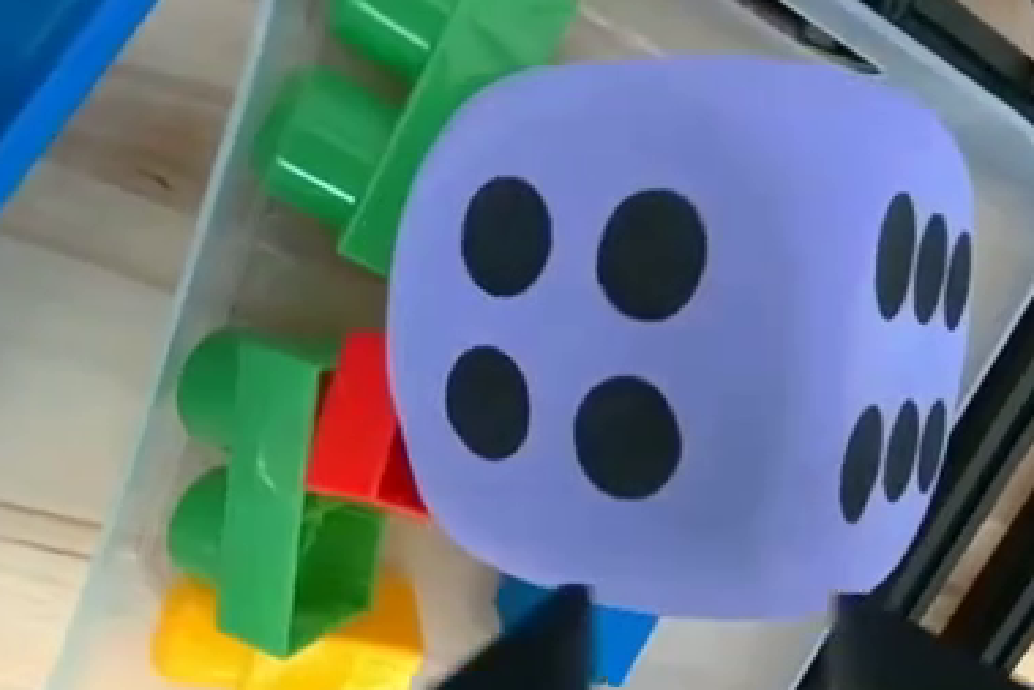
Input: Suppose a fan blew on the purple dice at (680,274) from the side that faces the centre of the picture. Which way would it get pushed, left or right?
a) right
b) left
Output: a
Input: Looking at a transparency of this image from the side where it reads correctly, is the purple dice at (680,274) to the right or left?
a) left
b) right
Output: b
